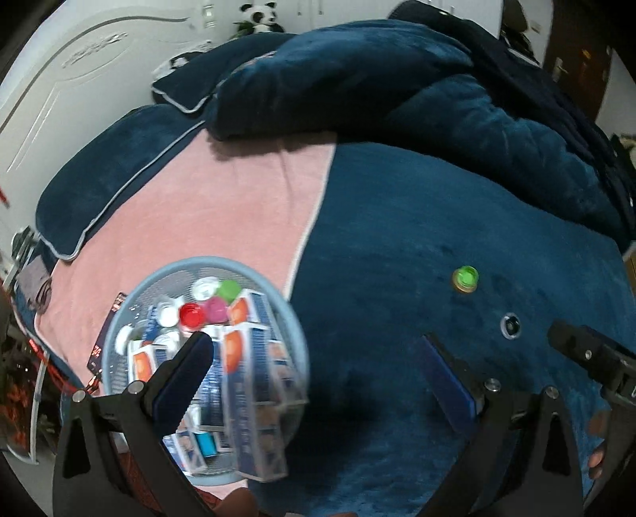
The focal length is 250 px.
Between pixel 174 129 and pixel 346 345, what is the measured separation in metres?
0.77

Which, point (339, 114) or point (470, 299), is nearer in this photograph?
point (470, 299)

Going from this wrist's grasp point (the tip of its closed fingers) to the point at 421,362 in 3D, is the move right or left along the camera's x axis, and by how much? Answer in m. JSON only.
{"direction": "right", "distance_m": 0.050}

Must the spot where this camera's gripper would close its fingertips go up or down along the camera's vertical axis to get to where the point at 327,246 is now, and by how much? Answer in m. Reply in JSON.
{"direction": "up", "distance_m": 0.064}

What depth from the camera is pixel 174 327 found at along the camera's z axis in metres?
0.25

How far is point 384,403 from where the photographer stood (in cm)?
24.7

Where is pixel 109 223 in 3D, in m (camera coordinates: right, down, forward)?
(-0.474, -0.094, 0.403)

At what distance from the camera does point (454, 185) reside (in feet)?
1.51

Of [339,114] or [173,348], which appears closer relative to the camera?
[173,348]

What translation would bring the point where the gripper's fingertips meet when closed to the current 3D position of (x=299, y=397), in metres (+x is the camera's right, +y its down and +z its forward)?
(-0.014, 0.071, 0.045)

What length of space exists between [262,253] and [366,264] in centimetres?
16.0

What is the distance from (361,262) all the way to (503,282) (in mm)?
255

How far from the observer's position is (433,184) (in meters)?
0.46

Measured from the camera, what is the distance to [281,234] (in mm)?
396

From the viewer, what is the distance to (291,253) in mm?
375

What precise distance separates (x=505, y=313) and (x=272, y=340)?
0.34m

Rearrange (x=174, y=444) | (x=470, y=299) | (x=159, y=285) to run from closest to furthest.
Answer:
(x=174, y=444), (x=159, y=285), (x=470, y=299)

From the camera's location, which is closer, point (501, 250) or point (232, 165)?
point (501, 250)

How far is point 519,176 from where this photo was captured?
402 millimetres

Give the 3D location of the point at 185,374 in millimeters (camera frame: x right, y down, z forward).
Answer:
(-53, 44, 81)

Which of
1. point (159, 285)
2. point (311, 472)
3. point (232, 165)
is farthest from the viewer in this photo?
point (232, 165)

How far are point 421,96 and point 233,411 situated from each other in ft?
2.12

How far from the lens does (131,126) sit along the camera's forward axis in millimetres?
527

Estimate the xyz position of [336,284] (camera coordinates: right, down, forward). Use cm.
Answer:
(2.7, 2.8, 34.4)

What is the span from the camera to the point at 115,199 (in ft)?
1.39

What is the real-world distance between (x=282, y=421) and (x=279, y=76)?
0.51 m

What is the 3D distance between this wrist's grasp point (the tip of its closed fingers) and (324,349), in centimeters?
17.6
